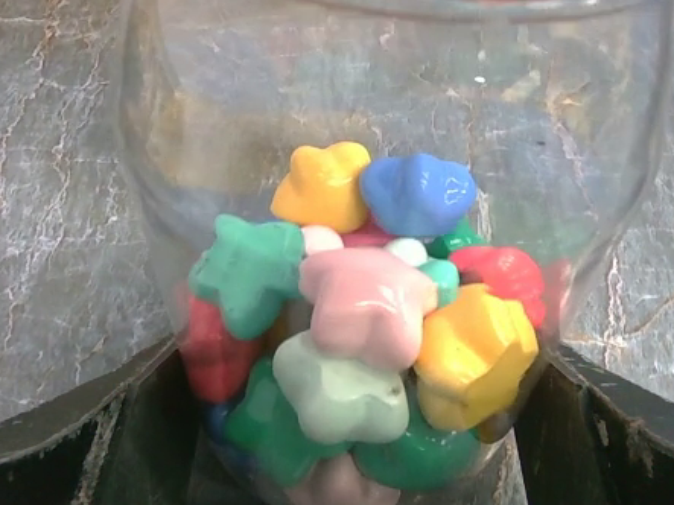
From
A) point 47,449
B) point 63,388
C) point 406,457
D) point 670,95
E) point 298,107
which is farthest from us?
point 670,95

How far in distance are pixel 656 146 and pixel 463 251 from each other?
0.14m

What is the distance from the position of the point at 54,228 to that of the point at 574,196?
161mm

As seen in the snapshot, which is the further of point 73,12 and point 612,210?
point 73,12

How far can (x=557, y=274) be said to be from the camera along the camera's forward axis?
0.18 m

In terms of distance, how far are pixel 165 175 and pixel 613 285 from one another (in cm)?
14.2

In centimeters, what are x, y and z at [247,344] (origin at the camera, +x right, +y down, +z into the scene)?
(-1.6, 1.6, 10.7)

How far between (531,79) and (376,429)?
0.563 feet

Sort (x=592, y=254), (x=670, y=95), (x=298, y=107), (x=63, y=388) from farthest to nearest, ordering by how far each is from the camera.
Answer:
1. (x=670, y=95)
2. (x=298, y=107)
3. (x=592, y=254)
4. (x=63, y=388)

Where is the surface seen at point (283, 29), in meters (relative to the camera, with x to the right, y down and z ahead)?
(-0.020, -0.083, 0.224)

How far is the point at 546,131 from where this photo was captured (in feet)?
0.68

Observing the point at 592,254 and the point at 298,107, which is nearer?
the point at 592,254

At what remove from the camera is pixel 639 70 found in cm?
23.0

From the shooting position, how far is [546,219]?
0.18 meters

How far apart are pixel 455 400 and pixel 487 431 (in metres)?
0.01

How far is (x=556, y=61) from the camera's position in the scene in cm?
22.8

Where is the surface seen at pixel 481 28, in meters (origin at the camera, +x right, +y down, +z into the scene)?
(0.058, -0.089, 0.235)

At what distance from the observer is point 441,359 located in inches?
3.61

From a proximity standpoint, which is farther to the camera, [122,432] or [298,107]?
[298,107]

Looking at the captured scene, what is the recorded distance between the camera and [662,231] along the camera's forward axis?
188mm

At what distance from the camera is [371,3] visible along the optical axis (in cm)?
23.4

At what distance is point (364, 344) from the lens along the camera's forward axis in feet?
0.30

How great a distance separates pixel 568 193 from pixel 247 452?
0.443ft
